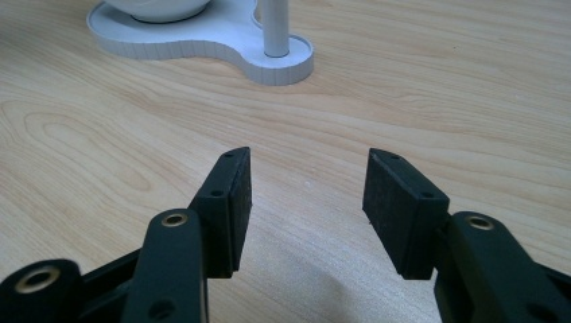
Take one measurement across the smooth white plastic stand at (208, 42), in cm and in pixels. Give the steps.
Actual span ≈ 18.7 cm
Opposite edges: (98, 42), (309, 42)
Apparent span = 309 - 98 = 211 px
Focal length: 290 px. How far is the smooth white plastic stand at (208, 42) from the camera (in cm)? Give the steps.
Depth = focal length * actual span / apparent span = 290 * 18.7 / 211 = 25.7 cm
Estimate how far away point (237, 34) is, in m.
0.25
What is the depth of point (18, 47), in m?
0.27
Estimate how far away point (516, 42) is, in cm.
27.0
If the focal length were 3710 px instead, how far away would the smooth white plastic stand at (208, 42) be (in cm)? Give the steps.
Depth = focal length * actual span / apparent span = 3710 * 18.7 / 211 = 328.8 cm
